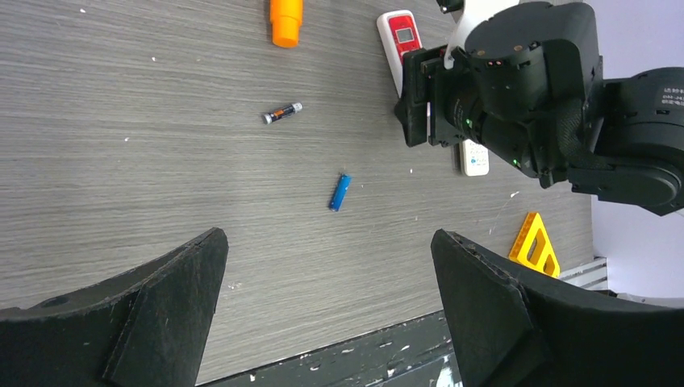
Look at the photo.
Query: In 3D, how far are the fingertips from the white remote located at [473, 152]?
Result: 39.3 centimetres.
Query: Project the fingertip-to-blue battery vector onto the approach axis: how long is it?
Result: 17.9 centimetres.
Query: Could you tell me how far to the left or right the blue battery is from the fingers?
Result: Right: 0.8 centimetres.
